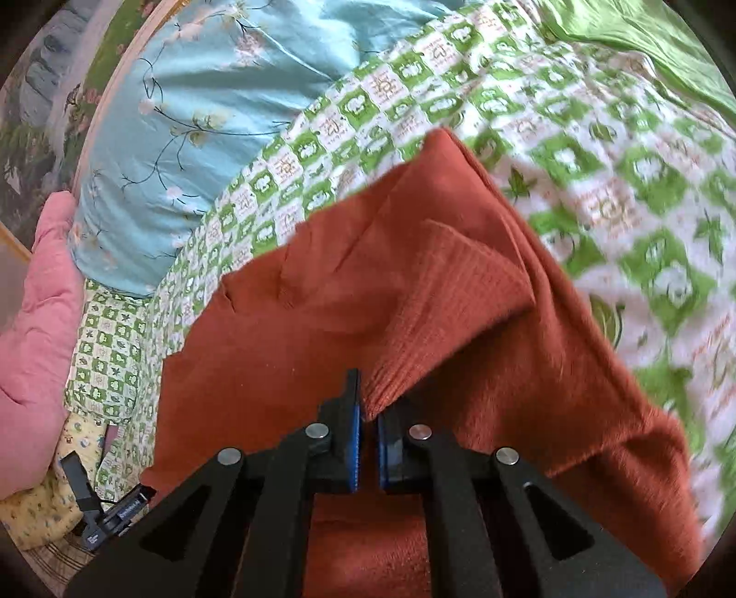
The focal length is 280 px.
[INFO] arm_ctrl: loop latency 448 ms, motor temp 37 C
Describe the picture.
A black two-fingered gripper pinches a ribbed part of a rust-red garment lying on a bed with a green and white patterned sheet and pillows.
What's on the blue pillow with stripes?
The blue pillow isn't striped; it has a pattern of flowers and branches.
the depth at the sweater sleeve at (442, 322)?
11 cm
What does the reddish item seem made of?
Soft, fuzzy fabric
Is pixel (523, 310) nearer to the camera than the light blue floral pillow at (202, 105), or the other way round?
pixel (523, 310)
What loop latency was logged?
448 ms
